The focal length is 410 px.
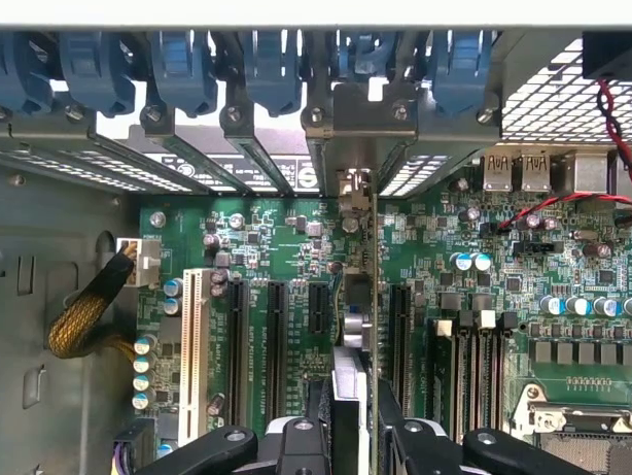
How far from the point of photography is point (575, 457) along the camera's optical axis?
19.7cm

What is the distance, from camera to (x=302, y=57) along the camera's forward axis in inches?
3.68

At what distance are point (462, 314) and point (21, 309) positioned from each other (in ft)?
0.588

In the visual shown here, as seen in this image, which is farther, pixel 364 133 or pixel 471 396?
pixel 471 396

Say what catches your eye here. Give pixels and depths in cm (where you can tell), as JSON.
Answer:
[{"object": "motherboard", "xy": [268, 246], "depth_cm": 21.0}, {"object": "gpu", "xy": [351, 330]}]

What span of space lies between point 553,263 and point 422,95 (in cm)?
15.0

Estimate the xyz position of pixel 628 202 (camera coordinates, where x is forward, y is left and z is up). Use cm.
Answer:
(14.8, -11.5, 1.3)

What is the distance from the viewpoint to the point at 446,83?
86 millimetres

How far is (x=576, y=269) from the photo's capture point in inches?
7.95

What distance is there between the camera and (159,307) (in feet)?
0.691

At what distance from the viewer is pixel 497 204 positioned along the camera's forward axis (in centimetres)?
20.5

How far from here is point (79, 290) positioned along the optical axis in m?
0.178

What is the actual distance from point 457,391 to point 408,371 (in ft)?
0.084

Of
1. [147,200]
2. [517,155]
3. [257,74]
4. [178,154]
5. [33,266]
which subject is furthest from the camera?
[147,200]

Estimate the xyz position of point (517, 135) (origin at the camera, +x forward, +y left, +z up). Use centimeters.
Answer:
(16.3, -8.2, 4.1)

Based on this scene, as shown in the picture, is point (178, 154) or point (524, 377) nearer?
point (178, 154)

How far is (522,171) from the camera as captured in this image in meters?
0.190

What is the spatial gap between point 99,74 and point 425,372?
0.186 meters
